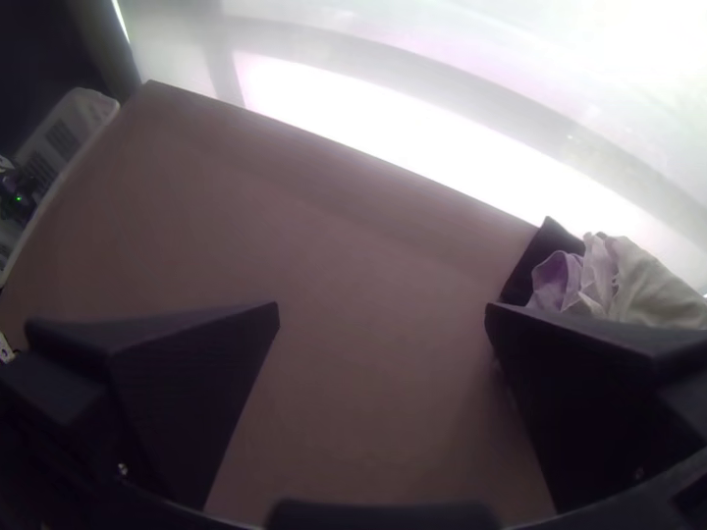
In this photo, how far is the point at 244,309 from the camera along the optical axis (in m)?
0.089

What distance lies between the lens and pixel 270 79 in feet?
2.133

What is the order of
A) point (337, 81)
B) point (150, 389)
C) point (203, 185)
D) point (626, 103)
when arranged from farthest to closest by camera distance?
point (337, 81)
point (203, 185)
point (626, 103)
point (150, 389)

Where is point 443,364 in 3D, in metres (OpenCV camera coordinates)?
(0.113, 0.132, 0.415)

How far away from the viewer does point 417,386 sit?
406 millimetres

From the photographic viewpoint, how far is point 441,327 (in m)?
0.432

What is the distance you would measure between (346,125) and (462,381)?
0.543m

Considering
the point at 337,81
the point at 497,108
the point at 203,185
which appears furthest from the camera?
the point at 337,81

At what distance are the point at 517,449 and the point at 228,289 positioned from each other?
1.489 feet

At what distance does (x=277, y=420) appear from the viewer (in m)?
0.392

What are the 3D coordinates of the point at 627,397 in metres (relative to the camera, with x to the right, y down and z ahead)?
(0.048, 0.026, 0.042)

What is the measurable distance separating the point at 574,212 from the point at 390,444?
0.538 metres

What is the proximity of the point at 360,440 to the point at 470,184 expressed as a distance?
51.7 centimetres

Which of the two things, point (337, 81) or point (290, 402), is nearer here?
point (290, 402)

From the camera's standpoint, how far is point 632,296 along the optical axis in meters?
0.304

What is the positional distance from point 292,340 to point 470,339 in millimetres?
235

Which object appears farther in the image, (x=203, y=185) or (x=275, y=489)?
(x=203, y=185)

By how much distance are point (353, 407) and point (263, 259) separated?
235 millimetres

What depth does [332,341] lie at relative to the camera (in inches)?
16.91

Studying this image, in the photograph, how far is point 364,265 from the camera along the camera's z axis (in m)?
0.465

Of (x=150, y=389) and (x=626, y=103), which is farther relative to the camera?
(x=626, y=103)

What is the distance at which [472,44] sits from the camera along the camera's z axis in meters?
0.389

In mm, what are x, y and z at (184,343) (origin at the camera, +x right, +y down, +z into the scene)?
(-35, 17, 62)
